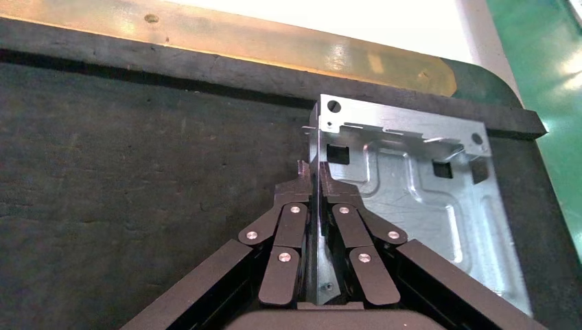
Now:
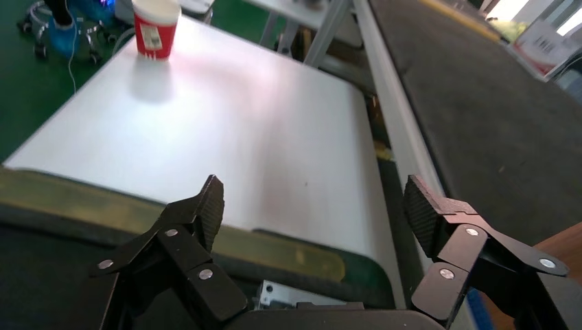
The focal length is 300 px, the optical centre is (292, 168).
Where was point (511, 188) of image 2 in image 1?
out of view
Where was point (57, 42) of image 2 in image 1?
out of view
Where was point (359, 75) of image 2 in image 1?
out of view
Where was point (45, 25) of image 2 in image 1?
out of view
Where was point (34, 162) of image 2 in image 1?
out of view
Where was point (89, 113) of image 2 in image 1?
out of view
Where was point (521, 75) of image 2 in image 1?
out of view
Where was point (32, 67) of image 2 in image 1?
out of view
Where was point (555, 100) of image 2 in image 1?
out of view
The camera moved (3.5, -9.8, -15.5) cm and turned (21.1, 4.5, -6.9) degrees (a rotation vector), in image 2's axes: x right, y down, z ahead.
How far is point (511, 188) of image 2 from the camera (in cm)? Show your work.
In image 1: out of view, so can't triangulate
Estimated depth ~ 33.8 cm
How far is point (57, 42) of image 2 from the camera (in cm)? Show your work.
In image 1: out of view, so can't triangulate
Estimated depth ~ 141.4 cm
